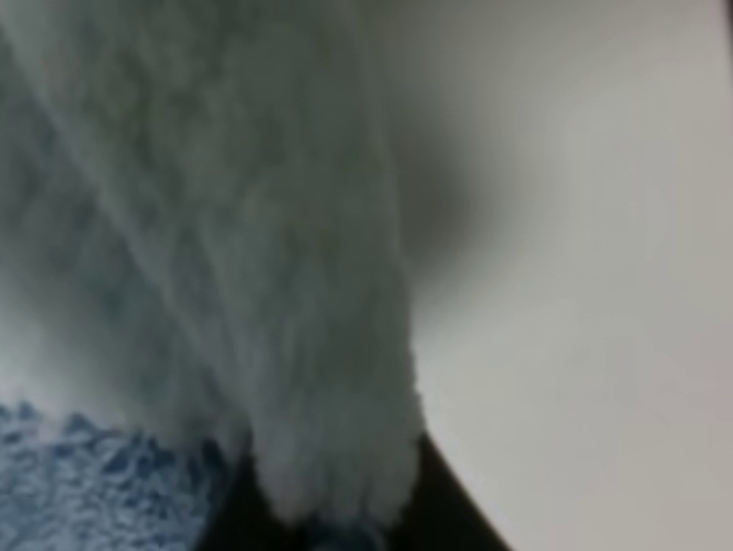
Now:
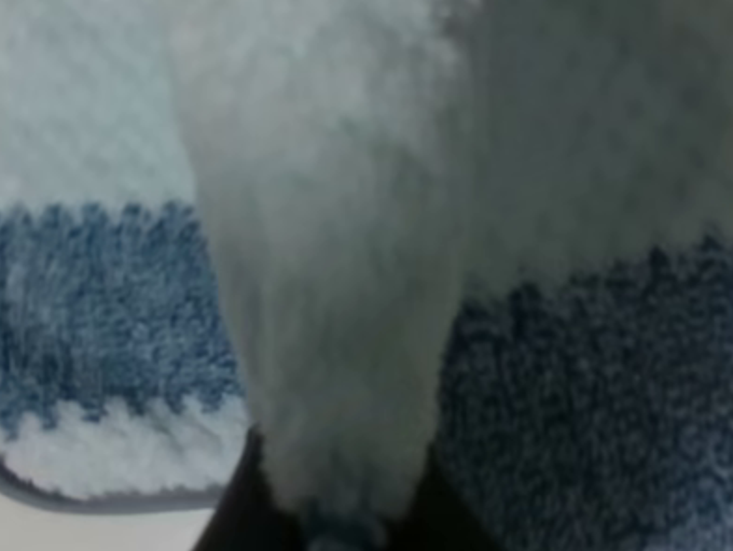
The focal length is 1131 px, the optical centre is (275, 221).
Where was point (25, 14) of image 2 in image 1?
out of view
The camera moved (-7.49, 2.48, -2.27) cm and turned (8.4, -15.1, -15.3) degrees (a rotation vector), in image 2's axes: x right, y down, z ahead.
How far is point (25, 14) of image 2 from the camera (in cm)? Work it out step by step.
Same point in image 1: out of view, so can't triangulate
Depth: about 22.5 cm
